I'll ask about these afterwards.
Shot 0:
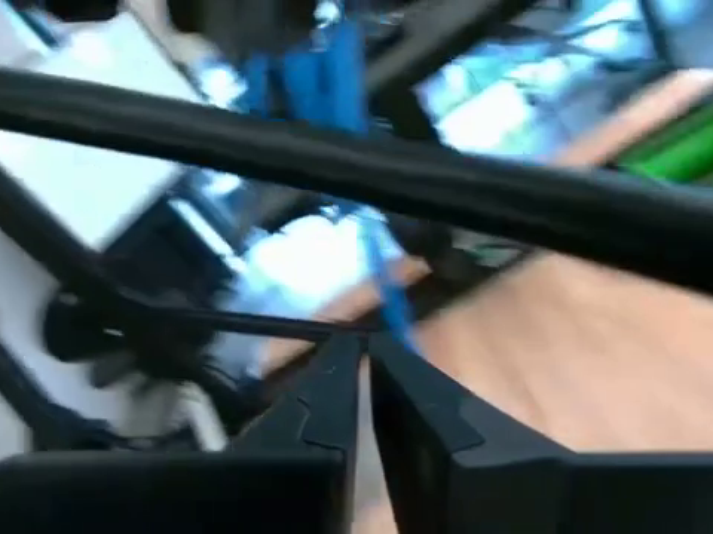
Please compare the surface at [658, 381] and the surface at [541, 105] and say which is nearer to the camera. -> The surface at [658, 381].
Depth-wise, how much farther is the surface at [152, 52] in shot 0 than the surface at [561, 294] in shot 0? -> 7.6 feet.
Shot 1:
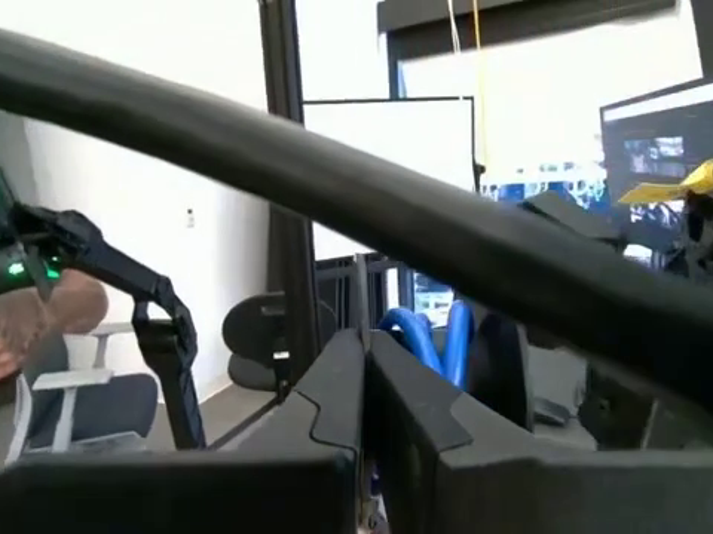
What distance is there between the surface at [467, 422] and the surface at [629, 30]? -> 11.6 feet.
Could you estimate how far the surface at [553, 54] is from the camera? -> 10.1 feet.
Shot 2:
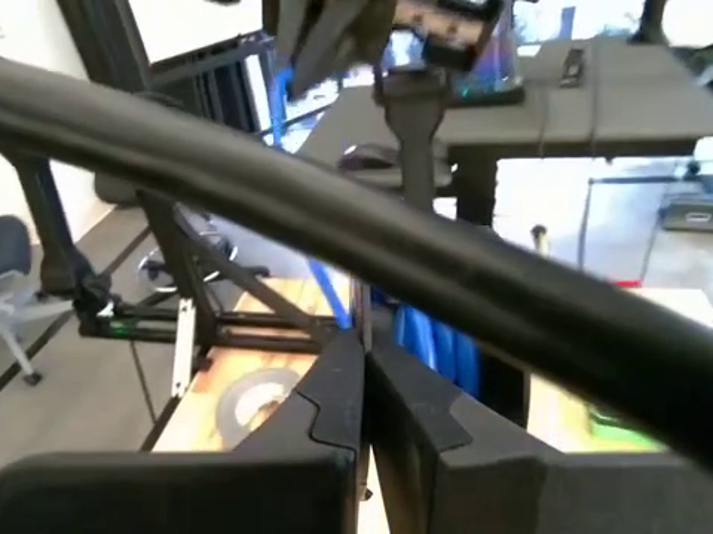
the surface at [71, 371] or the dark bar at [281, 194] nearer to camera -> The dark bar at [281, 194].
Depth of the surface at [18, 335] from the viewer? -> 6.9 feet.
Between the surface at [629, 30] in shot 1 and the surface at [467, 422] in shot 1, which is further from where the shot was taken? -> The surface at [629, 30] in shot 1.
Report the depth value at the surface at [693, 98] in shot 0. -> 1.9 feet.
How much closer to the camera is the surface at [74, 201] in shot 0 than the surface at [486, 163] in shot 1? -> 2.9 feet.
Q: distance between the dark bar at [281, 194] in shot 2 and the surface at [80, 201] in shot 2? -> 11.3 feet.
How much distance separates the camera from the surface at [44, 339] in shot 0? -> 4.9 feet.
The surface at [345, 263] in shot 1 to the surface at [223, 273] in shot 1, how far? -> 2.8 feet.
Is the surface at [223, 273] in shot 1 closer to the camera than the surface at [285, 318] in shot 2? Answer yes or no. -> No.
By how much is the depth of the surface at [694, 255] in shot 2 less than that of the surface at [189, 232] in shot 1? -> 2.7 feet.
